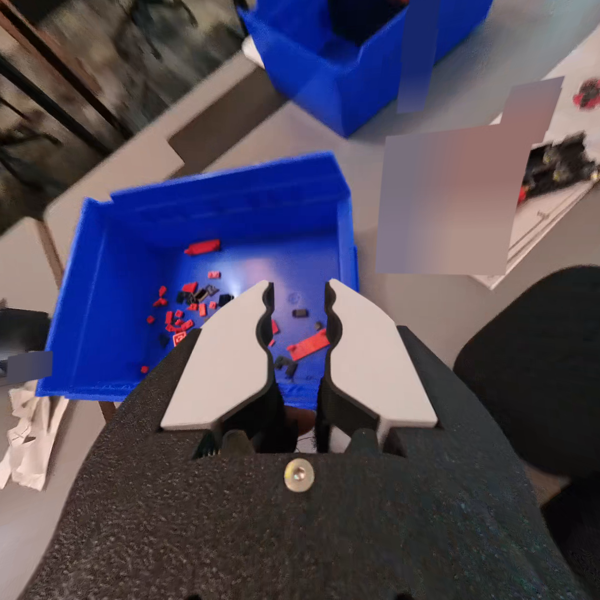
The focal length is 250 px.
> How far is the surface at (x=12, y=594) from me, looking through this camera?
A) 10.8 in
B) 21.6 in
A)
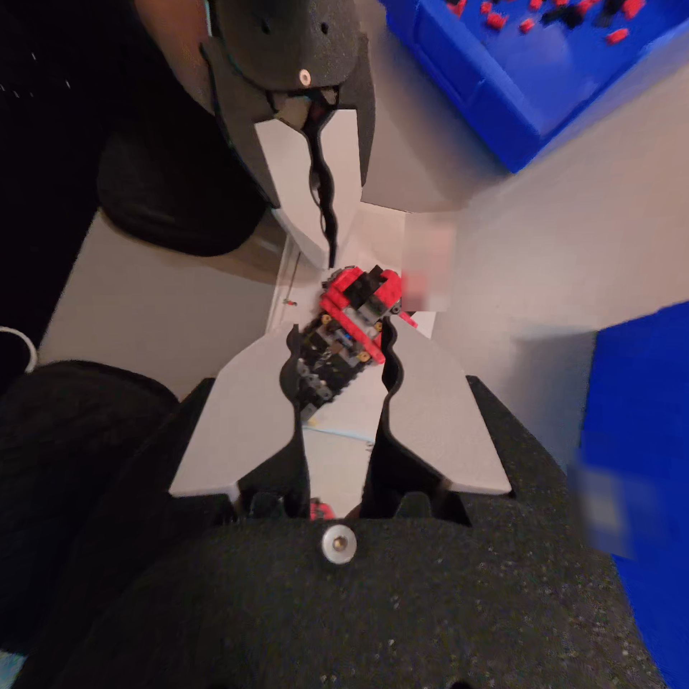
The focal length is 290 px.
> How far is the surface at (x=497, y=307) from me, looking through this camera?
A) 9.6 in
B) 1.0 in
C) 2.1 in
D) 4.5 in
A)
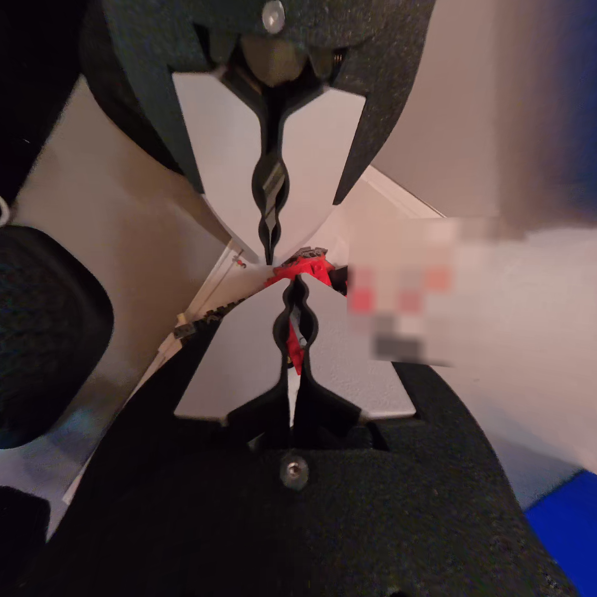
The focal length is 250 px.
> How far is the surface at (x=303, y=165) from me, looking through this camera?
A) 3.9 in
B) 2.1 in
A)
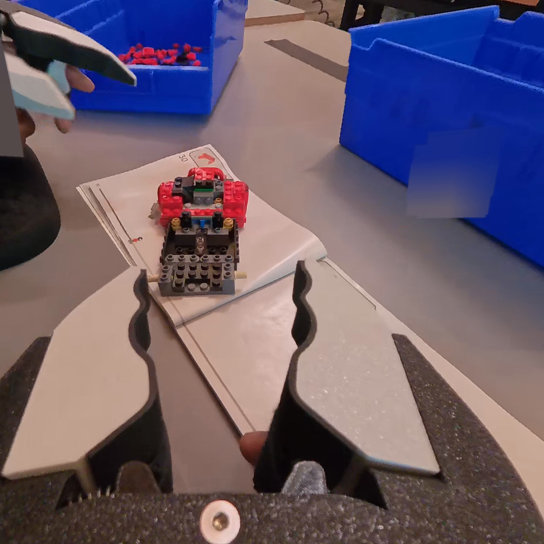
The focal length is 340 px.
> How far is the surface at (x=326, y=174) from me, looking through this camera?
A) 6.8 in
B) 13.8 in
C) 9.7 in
B)
